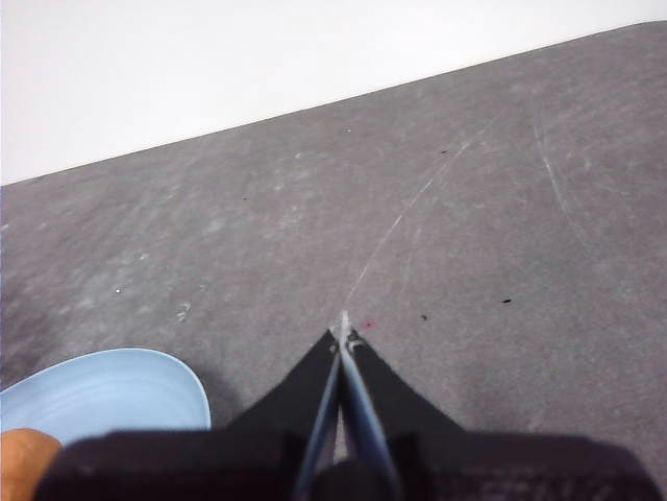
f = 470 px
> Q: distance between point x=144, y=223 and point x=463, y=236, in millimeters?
362 millimeters
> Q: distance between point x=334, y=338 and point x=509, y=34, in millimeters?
730 millimeters
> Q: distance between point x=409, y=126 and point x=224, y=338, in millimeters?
367 millimeters
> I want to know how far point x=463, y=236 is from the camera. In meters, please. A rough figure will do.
0.37 meters
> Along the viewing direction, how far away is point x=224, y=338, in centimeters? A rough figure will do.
34 centimeters
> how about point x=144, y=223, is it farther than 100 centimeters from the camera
No
